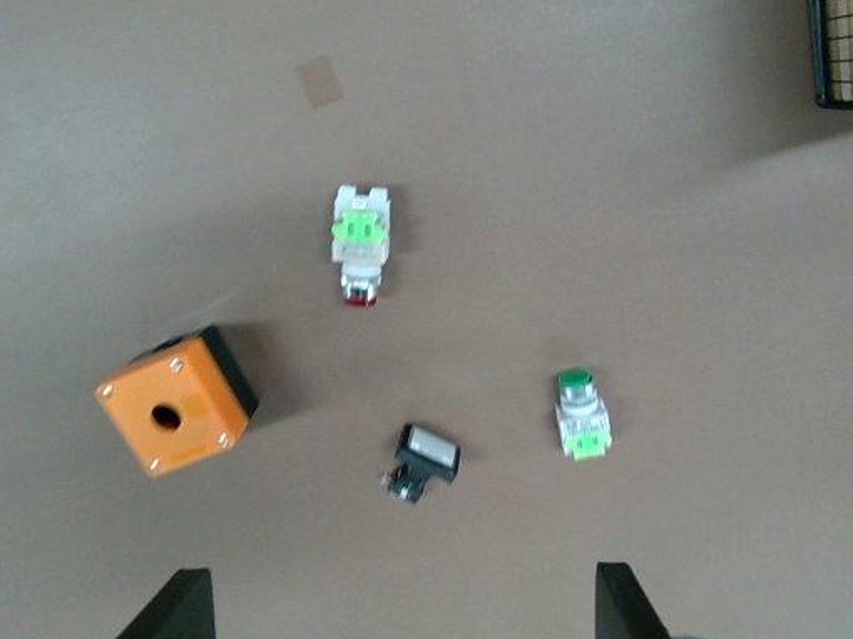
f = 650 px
> Need the left-right offset of the orange box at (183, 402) wrt the fingertips. Report lengths in centimetres. A rough figure will do.
left by 18 cm
> What distance along the pointing axis separates the jaws from the orange box (centimetres)? A rough figure will do.
28 cm
